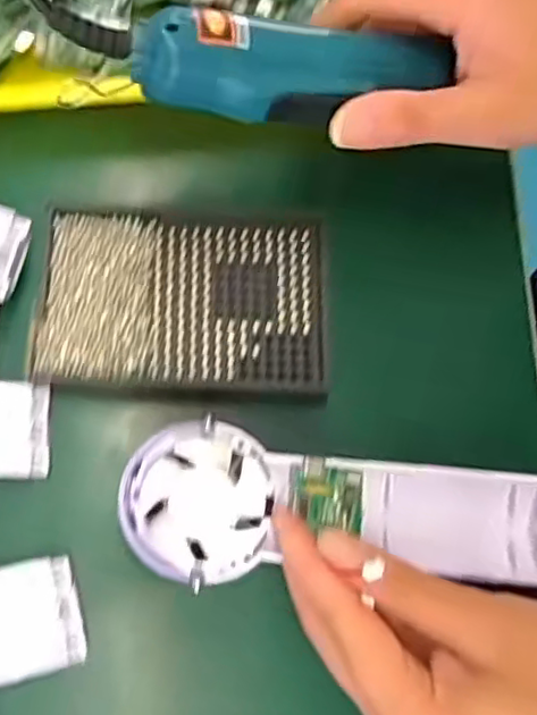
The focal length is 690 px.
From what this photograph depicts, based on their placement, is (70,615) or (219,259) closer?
(70,615)

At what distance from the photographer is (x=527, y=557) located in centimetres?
29.8

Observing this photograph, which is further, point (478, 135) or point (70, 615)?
point (478, 135)

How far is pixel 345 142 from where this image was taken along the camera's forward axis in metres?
0.299

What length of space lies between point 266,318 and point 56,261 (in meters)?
0.105

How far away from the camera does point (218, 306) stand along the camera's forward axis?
0.331 m

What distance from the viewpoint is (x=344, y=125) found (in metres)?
0.296

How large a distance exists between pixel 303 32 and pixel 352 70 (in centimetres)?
2.6

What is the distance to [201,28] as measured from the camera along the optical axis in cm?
27.4

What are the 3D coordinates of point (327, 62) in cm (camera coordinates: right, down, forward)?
(2.0, -12.1, 29.9)

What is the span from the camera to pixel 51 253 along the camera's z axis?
0.320 meters

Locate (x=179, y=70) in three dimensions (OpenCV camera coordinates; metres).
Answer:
(-0.038, -0.114, 0.275)

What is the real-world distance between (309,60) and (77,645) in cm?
26.1

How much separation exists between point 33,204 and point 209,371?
0.477ft

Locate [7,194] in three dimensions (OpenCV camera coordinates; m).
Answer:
(-0.145, -0.090, 0.360)

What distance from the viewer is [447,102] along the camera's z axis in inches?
11.85

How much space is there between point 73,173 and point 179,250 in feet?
0.290

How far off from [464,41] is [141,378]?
0.191 m

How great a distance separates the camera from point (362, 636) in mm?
253

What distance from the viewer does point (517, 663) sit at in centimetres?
24.6
